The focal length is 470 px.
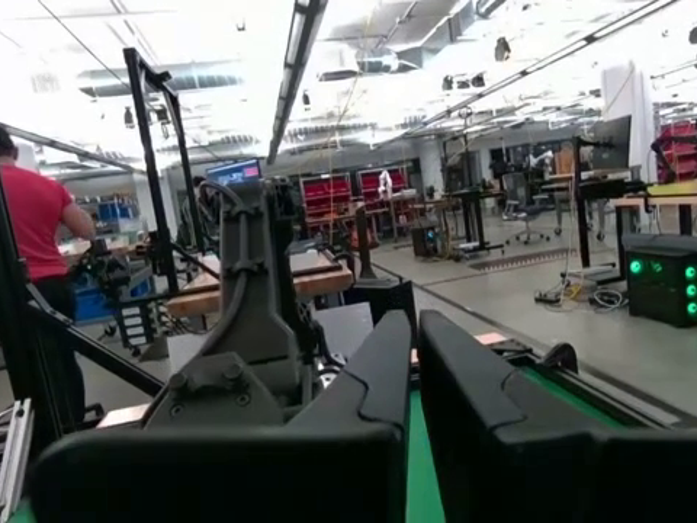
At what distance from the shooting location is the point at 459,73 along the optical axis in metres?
5.919

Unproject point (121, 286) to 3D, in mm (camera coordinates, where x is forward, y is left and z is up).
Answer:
(2306, 1104, -123)

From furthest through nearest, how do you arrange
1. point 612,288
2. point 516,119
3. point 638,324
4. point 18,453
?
point 516,119, point 612,288, point 638,324, point 18,453

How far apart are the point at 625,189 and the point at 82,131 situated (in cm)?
536.4

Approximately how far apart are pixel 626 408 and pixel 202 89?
18.414ft

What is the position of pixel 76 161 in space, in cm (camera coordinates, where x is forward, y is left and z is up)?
(529.7, 304.4, 111.4)

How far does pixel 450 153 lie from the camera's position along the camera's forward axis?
6.176 meters

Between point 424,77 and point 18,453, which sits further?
point 424,77

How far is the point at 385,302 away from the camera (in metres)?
2.988

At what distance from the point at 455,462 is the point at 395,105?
6191 millimetres

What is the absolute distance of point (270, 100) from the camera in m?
5.522

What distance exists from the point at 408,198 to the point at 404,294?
323.7 cm

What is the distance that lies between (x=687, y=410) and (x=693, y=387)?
0.262m

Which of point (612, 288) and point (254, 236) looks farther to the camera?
point (612, 288)

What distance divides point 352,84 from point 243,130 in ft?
4.739

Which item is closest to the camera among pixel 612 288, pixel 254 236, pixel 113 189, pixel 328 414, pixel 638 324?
pixel 328 414

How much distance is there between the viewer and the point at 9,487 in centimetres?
59.8

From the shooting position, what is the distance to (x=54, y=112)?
4.979 metres

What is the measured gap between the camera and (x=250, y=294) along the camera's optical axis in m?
0.341

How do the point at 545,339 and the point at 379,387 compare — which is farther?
the point at 545,339

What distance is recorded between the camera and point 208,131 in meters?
5.467

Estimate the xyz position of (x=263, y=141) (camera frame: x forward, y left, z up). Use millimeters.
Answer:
(5644, 1012, 1434)

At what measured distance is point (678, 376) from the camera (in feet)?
7.865
